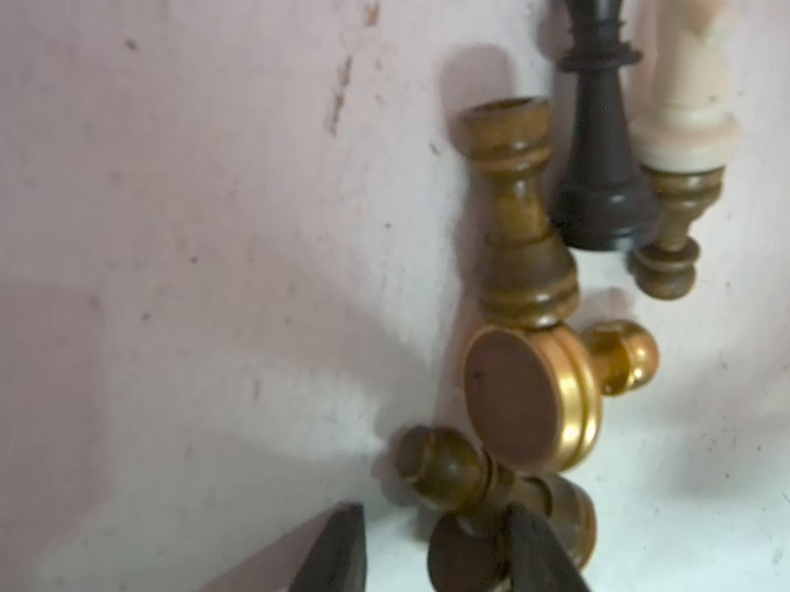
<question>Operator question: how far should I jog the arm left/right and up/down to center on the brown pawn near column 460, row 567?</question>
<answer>Shift 0.2 inches to the right and 0.3 inches down.</answer>
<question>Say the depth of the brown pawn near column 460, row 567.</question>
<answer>Approximately 3.9 inches.</answer>
